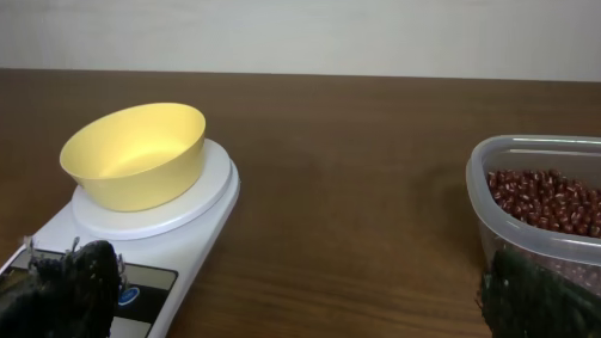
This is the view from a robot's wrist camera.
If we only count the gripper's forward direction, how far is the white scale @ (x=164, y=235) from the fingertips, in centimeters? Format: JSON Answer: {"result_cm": 17.3}
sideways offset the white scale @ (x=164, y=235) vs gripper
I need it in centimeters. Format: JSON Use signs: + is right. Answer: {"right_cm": -11.6}
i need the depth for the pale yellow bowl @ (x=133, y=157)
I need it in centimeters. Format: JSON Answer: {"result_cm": 38.2}
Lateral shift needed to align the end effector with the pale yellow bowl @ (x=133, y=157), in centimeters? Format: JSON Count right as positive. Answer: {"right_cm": -17.3}
